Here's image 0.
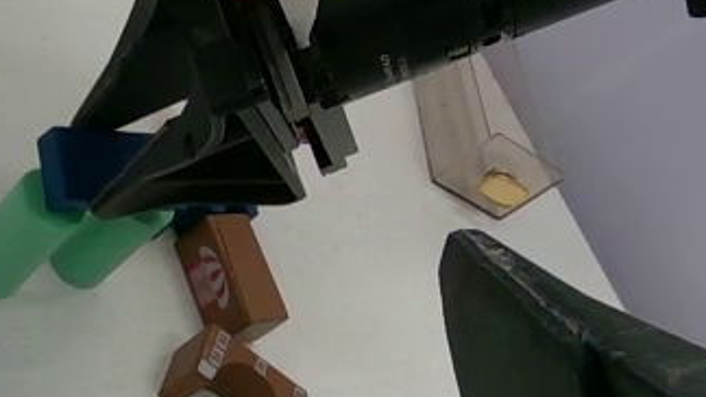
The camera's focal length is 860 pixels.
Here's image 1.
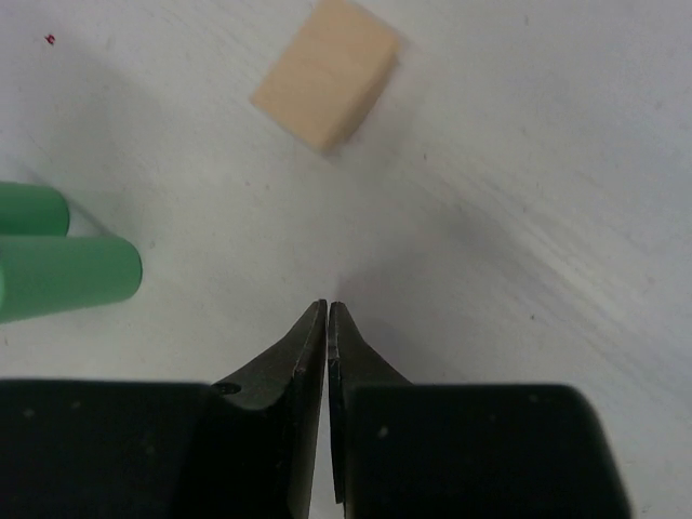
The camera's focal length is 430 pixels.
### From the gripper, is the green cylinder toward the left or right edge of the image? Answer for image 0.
left

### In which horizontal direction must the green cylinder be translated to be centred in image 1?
right

